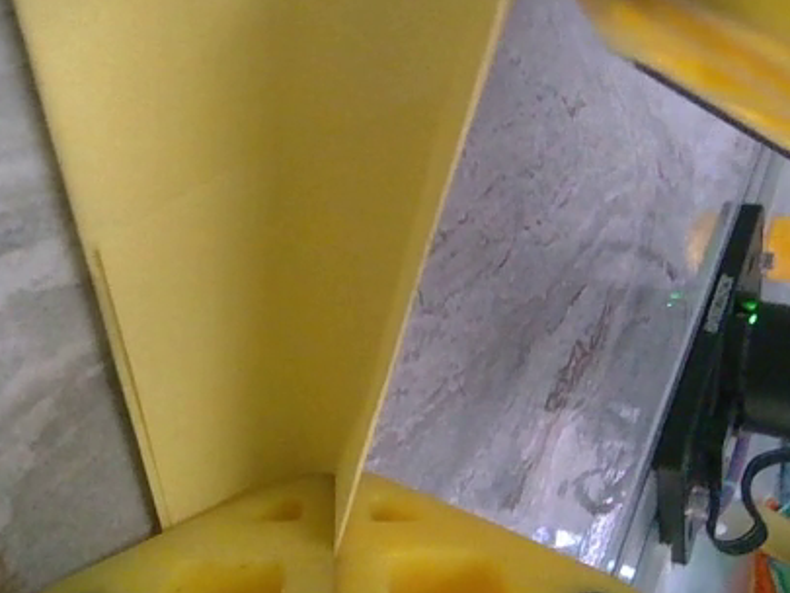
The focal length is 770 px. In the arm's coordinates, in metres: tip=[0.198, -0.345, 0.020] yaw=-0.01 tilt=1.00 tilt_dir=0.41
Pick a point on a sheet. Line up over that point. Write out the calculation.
Sheet: at (272, 151)
Spot straight below the gripper: (280, 500)
Offset right in the image ≈ -0.009 m
Offset up in the image ≈ 0.044 m
Image right, in the arm's axes = (cos(yaw), sin(yaw)) = (cos(-0.01), sin(-0.01)) = (1.000, -0.010)
Image up, in the arm's axes = (-sin(yaw), cos(yaw)) = (0.010, 1.000)
Move = offset right × image right + offset up × image up = -0.009 × (1.000, -0.010) + 0.044 × (0.010, 1.000) = (-0.009, 0.044) m
Goal = tip + move = (0.198, -0.345) + (-0.009, 0.044) = (0.189, -0.301) m
Length of the move = √((-0.009)² + 0.044²) = 0.045 m
Lined up before moving (within 0.02 m)? 0.045 ≥ 0.02, so no
